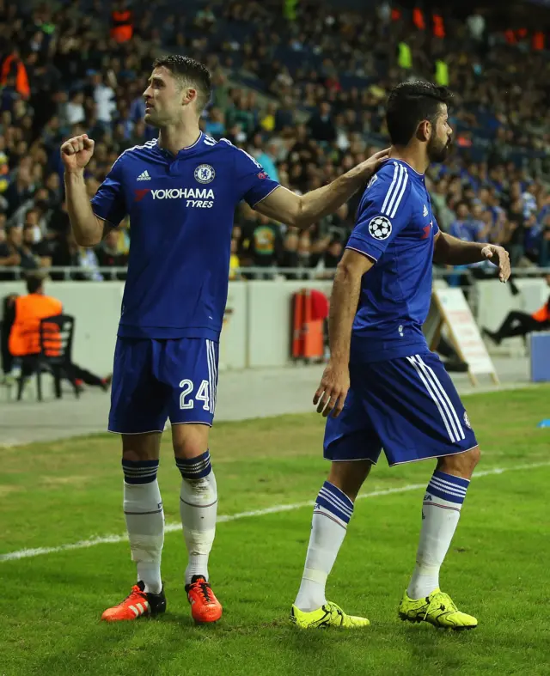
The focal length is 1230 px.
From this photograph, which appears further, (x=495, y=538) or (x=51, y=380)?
(x=51, y=380)

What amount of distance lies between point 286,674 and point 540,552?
264 centimetres

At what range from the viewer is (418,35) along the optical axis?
3981 cm

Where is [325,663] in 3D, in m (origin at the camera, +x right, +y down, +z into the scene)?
(0.19, 1.23, 4.63)

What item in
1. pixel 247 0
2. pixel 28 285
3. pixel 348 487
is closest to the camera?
pixel 348 487

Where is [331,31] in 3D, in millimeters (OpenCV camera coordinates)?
(1638, -8929, 35781)

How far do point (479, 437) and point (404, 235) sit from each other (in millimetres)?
6859

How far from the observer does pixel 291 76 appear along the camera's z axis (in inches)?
1239

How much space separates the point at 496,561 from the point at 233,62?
2542 centimetres

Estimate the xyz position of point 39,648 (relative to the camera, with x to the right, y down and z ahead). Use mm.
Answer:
(-946, 1247, 4930)

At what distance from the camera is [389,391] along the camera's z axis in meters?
5.06

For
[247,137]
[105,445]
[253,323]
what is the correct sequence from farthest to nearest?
[247,137]
[253,323]
[105,445]

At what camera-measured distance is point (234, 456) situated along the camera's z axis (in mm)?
10805

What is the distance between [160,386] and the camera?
5.29m

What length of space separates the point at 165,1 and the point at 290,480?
2374 cm

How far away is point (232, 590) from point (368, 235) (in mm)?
2015

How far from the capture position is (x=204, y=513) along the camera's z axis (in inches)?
211

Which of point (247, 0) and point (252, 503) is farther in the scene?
point (247, 0)

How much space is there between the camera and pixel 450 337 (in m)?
16.7

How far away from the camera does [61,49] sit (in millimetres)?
22422

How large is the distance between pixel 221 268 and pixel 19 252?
11.4 metres

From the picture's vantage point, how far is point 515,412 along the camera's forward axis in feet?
44.8

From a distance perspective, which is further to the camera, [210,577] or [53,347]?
[53,347]
